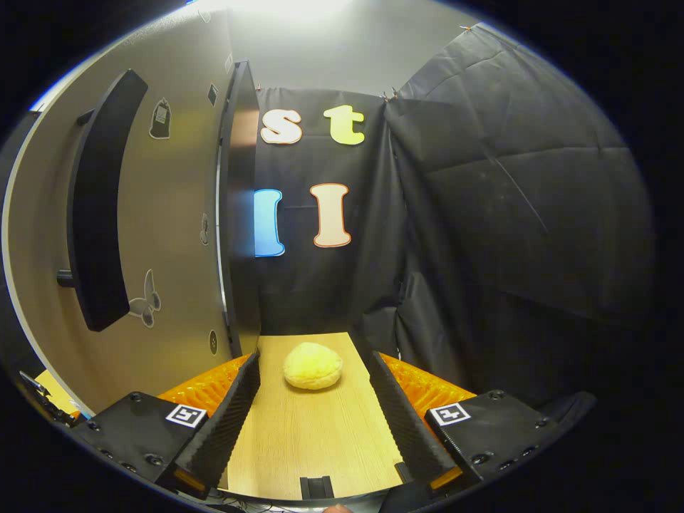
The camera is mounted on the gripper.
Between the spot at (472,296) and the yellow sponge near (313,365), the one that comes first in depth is the yellow sponge near (313,365).
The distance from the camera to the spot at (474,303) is 62.0 cm.
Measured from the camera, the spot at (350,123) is 93.3 cm away.
